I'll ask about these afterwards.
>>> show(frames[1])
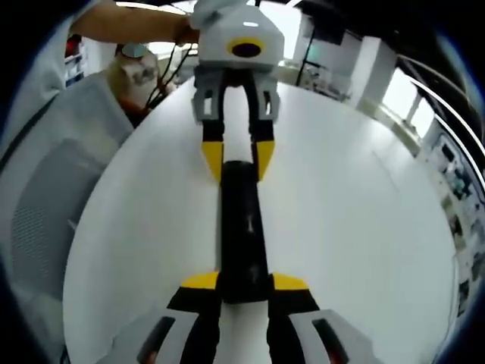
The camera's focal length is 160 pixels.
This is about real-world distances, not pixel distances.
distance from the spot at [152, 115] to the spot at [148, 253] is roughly 12 inches
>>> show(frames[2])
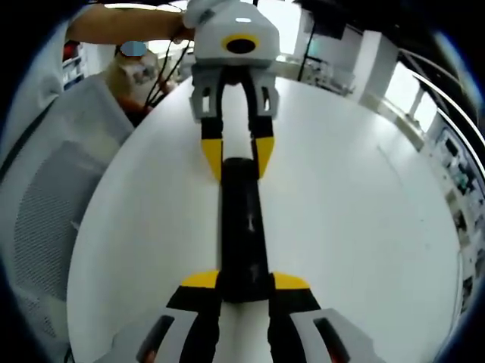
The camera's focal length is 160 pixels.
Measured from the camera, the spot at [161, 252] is 5 inches away.
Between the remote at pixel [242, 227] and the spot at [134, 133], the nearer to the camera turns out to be the remote at pixel [242, 227].
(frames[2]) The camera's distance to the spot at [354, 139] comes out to 12 inches.
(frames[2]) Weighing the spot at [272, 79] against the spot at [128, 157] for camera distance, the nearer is the spot at [272, 79].
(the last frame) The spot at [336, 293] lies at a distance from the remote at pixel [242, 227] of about 5 inches.
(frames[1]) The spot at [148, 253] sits 5 inches from the camera.
